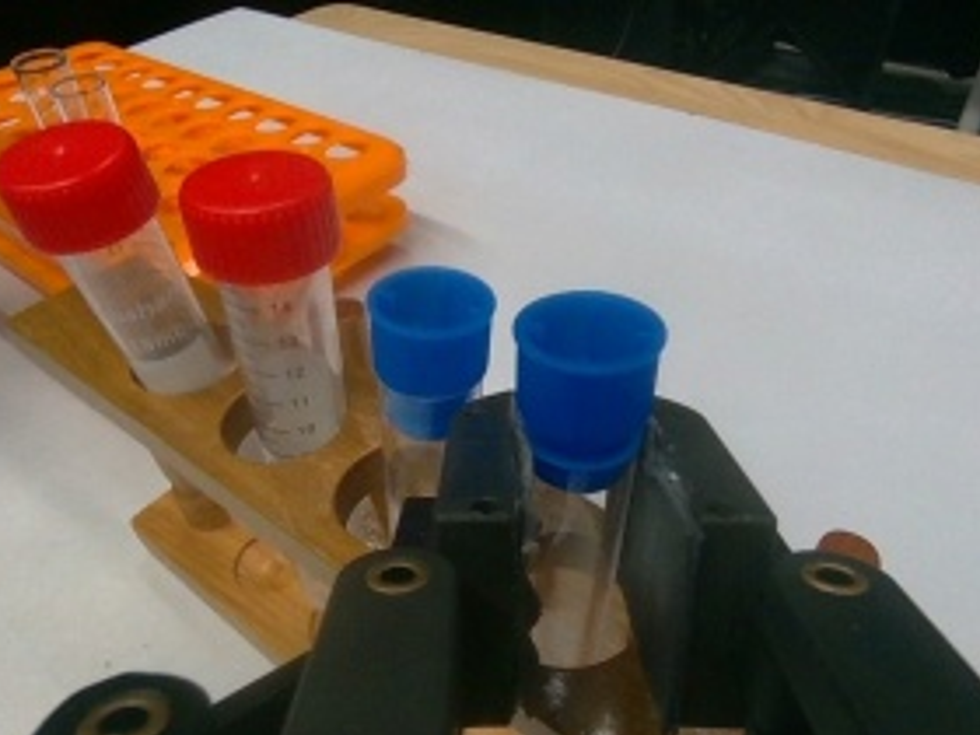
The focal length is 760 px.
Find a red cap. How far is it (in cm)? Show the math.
Location: (71, 176)
Edges: (17, 216), (139, 155)
Span in the image = sqrt((139 - 17)**2 + (216 - 155)**2) = 136 px
True span ~ 1.9 cm
Distance from the camera = focal length * true span / span in the image = 760 * 1.9 / 136 = 10.6 cm
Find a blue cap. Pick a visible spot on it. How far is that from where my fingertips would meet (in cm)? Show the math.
Where the fingertips would meet: pixel (556, 463), depth ~ 11.2 cm
Blue cap: pixel (593, 337), depth ~ 7.0 cm
Ahead = object depth - fingertip depth = 7.0 - 11.2 = -4.2 cm
Right of the fingertips ~ 0.0 cm
Down from the fingertips ~ -1.4 cm
Distance = sqrt(ahead**2 + right**2 + down**2) = sqrt((-4.2)**2 + 0.0**2 + (-1.4)**2) = 4.4 cm
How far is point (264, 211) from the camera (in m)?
0.097
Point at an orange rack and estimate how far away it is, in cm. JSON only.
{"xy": [194, 120], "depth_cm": 32.7}
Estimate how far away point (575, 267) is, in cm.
31.4
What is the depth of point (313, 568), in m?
0.120
